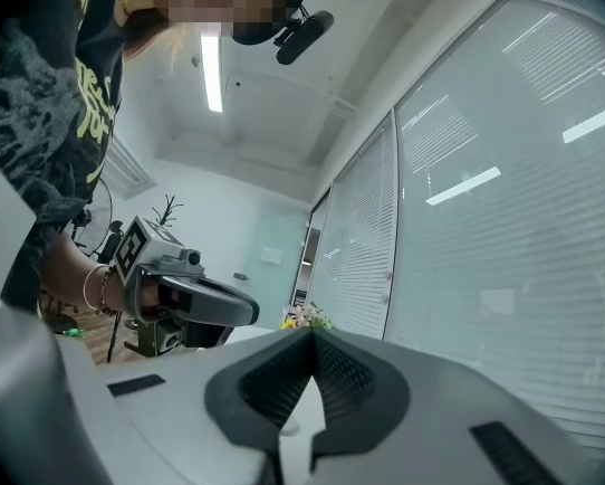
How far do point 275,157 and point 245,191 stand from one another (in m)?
0.968

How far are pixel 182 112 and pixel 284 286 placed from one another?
364.0 centimetres

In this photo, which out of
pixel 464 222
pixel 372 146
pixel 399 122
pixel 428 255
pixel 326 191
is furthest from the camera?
pixel 326 191

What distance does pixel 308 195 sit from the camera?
297.1 cm

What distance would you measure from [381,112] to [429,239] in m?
1.251

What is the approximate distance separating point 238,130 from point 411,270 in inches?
139.37

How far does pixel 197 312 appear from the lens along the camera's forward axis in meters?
0.127

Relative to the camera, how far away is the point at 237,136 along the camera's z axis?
9.462 ft

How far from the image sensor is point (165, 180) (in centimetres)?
242.7

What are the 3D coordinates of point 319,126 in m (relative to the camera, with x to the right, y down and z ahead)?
(0.243, -1.775, 2.276)

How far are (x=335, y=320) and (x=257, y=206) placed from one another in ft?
7.329

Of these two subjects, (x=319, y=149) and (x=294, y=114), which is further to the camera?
(x=319, y=149)

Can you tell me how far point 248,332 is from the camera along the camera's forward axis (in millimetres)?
692

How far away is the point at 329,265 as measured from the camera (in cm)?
135.3

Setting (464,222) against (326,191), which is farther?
(326,191)

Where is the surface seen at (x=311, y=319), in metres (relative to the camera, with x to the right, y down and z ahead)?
(0.033, 0.287, 0.595)

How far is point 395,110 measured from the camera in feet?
2.970

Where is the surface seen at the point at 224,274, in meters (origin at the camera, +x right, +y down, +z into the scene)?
(-1.120, 0.453, 2.296)

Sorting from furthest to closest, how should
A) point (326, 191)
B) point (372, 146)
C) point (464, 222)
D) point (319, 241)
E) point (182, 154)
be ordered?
point (182, 154) > point (326, 191) > point (319, 241) > point (372, 146) > point (464, 222)

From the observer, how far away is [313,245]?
2710 mm

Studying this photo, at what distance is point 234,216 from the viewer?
8.372 ft

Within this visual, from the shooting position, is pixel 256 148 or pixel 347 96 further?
pixel 256 148

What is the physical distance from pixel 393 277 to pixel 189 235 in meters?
2.703
